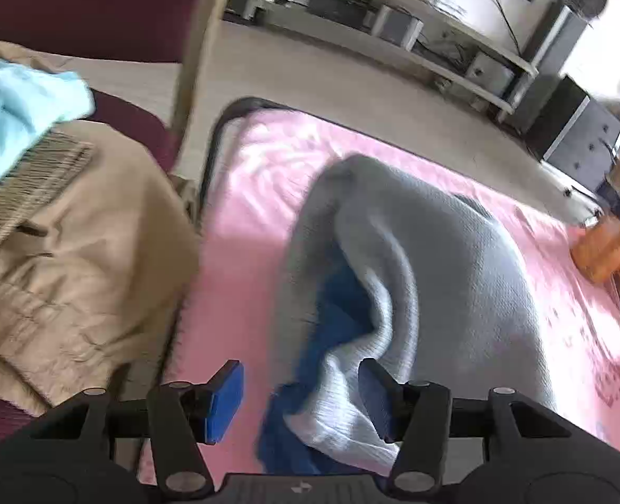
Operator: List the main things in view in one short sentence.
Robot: A grey and blue cloth on a pink-covered surface, tan and light teal clothing on a dark red chair, an orange object, a shelf with equipment and a black gripper with blue fingertips are in view.
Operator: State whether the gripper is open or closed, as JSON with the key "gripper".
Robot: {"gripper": "open"}
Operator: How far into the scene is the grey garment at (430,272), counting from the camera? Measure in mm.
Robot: Roughly 234 mm from the viewpoint.
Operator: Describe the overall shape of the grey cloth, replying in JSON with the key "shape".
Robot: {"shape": "irregular draped mound"}
